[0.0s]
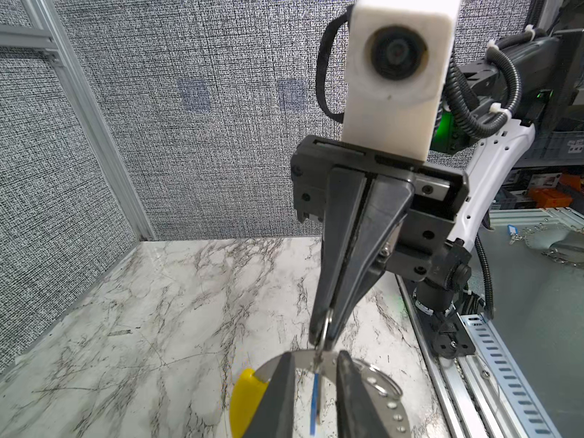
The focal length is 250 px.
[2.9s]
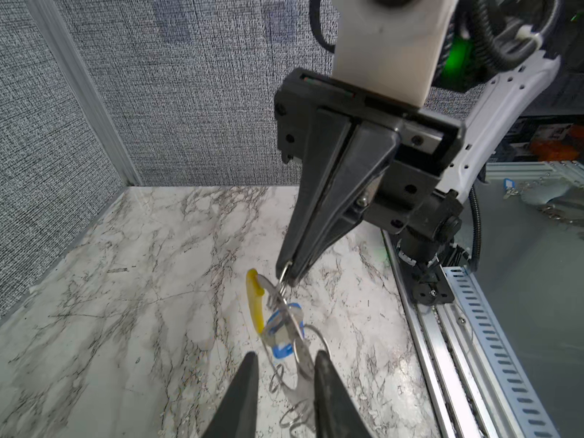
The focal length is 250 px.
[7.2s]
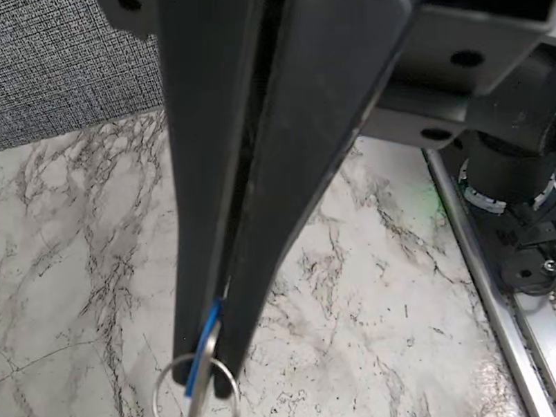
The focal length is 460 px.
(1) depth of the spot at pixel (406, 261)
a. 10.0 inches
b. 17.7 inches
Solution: b.
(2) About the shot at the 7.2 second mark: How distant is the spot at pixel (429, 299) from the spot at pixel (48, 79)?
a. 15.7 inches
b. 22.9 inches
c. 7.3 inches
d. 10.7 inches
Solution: b.
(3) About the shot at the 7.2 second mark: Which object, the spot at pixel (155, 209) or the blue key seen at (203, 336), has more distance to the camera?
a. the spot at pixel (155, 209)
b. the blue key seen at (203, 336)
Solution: a.
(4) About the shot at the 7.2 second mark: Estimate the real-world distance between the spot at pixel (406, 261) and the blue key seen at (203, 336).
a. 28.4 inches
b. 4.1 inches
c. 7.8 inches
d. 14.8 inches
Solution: d.
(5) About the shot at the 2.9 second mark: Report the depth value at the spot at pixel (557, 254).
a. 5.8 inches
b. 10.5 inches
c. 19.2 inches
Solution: c.
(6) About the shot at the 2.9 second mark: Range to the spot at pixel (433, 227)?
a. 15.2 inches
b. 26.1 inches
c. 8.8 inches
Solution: a.
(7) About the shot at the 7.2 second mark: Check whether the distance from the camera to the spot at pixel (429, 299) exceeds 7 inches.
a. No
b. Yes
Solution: b.
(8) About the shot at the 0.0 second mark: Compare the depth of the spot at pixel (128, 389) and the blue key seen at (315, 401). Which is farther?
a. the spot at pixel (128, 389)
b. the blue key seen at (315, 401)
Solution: a.
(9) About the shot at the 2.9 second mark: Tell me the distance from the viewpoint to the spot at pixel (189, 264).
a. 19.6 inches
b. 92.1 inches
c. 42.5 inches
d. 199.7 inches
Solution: a.
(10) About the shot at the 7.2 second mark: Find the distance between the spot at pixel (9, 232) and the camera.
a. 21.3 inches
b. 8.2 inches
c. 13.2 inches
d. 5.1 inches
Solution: a.
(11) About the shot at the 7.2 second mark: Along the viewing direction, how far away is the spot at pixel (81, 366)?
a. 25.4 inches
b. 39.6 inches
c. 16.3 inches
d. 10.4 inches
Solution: c.
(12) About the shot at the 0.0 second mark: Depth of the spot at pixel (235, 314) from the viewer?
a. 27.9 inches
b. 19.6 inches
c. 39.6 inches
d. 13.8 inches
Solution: b.
